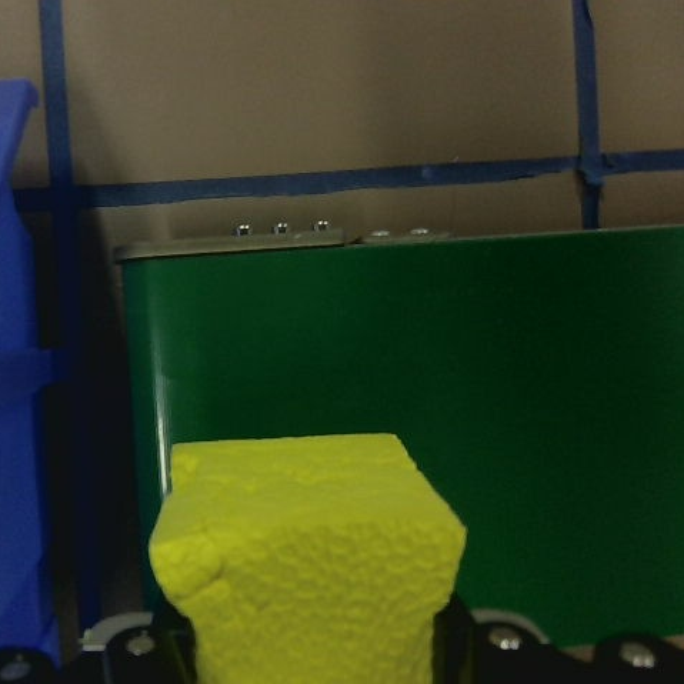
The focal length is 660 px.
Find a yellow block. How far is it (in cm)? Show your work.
Pixel: (307, 556)
Endpoints: (150, 559), (461, 559)
Apparent size = 461 - 150 = 311 px
Actual size ≈ 5.8 cm
Distance from the camera = focal length * actual size / apparent size = 660 * 5.8 / 311 = 12.3 cm
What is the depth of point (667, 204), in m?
0.302
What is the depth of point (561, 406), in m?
0.233
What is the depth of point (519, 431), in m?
0.232
